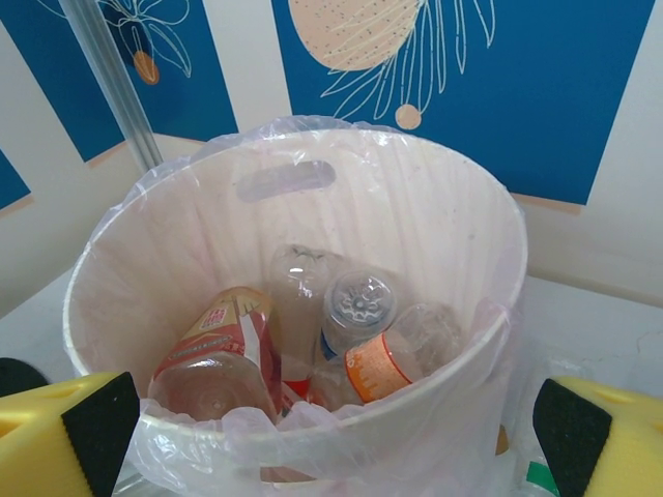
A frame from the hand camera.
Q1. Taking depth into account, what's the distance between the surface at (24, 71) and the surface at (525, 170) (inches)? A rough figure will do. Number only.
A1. 31

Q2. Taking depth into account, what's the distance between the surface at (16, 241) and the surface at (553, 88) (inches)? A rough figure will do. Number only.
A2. 33

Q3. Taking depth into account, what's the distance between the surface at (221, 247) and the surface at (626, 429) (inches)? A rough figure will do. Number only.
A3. 13

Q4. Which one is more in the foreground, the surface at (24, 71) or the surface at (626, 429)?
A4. surface at (626, 429)

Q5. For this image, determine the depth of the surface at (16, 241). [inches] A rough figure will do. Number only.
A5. 28

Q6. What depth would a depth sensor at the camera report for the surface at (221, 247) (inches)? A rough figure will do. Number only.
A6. 14

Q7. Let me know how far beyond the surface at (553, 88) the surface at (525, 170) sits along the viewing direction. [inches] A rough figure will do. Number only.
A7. 3

